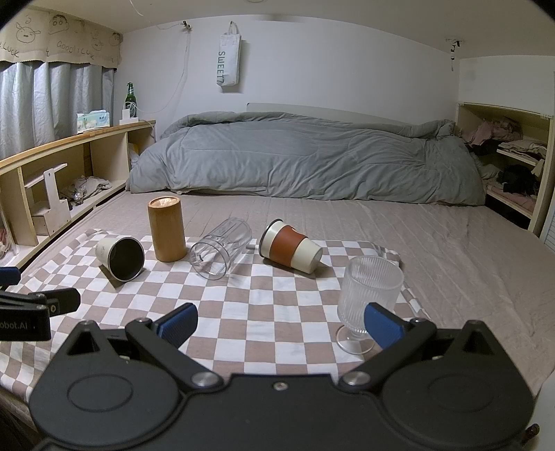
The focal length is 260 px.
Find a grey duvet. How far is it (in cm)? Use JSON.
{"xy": [264, 154], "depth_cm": 111.4}
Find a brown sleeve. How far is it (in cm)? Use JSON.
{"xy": [288, 240], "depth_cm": 47.2}
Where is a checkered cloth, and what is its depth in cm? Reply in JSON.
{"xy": [269, 318], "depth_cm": 37.8}
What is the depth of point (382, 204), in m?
1.109
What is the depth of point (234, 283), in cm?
44.8
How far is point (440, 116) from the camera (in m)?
1.344
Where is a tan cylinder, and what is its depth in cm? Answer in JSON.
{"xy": [164, 210], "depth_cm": 45.0}
